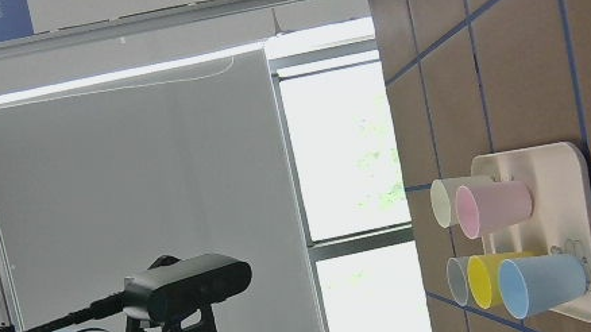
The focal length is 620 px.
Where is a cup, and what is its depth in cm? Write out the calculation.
Position in the image: (537, 284)
Edge pixels: (538, 257), (548, 309)
Size in the image = sqrt((548 - 538)**2 + (309 - 257)**2) = 53 px
Real size ~ 6.4 cm
Distance from the camera = focal length * real size / size in the image = 620 * 6.4 / 53 = 74.9 cm
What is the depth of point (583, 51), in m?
0.68
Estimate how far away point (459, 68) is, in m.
1.00
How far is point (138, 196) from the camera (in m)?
2.35
